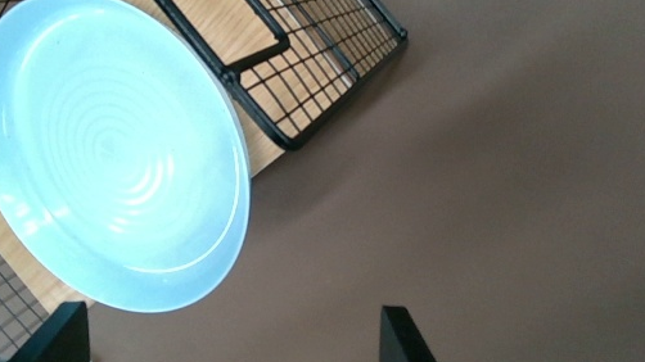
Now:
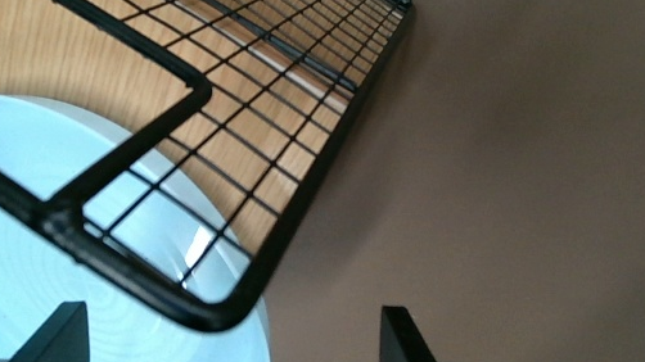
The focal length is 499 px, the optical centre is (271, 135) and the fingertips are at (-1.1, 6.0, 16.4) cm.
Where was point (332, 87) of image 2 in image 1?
[345, 71]
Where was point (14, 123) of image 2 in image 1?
[114, 24]
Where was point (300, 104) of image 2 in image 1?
[327, 72]
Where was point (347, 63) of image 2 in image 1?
[356, 61]
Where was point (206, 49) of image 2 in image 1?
[283, 20]
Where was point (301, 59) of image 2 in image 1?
[331, 47]
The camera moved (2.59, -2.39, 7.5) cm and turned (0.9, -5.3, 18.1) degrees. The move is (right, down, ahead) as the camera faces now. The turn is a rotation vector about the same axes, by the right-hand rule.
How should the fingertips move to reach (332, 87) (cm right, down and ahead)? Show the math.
Match in image 1: (345, 71)
Lens distortion: small
Without the rotation = (345, 71) rotated by (-0.9, 5.3, -18.1) degrees = (369, 50)
Parallax in x = 369 - 332 = 37 px
Pixels from centre = 369 - 271 = 98 px
Depth = (focal length · move right - pixels from centre · move ahead) / parallax = (499 · 2.59 - 98 · 7.5) / 37 = (1292.41 - 735) / 37 = 557.41 / 37 = 15.1 cm
Right of the camera = (x - centre x) · depth / focal length = (332 - 271) · 15.1 / 499 = 1.8 cm
Down from the camera = (y - centre y) · depth / focal length = (87 - 135) · 15.1 / 499 = -1.5 cm
From the fingertips = (right, down, depth) - fingertips = (1.8, -1.5, 15.1) - (-1.1, 6.0, 16.4) = (2.9, -7.5, -1.3) cm
Would closing now pinch that exact spot? no
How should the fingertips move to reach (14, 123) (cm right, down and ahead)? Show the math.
Match in image 1: (114, 24)
Lens distortion: small
Without the rotation = (114, 24) rotated by (-0.9, 5.3, -18.1) degrees = (139, 80)
Parallax in x = 139 - 14 = 125 px
Pixels from centre = 139 - 271 = -132 px
Depth = (focal length · move right - pixels from centre · move ahead) / parallax = (499 · 2.59 - (-132) · 7.5) / 125 = (1292.41 - (-990)) / 125 = 2282.41 / 125 = 18.3 cm
Right of the camera = (x - centre x) · depth / focal length = (14 - 271) · 18.3 / 499 = -9.4 cm
Down from the camera = (y - centre y) · depth / focal length = (123 - 135) · 18.3 / 499 = -0.4 cm
From the fingertips = (right, down, depth) - fingertips = (-9.4, -0.4, 18.3) - (-1.1, 6.0, 16.4) = (-8.3, -6.4, 1.9) cm
Would closing now pinch that exact spot? no
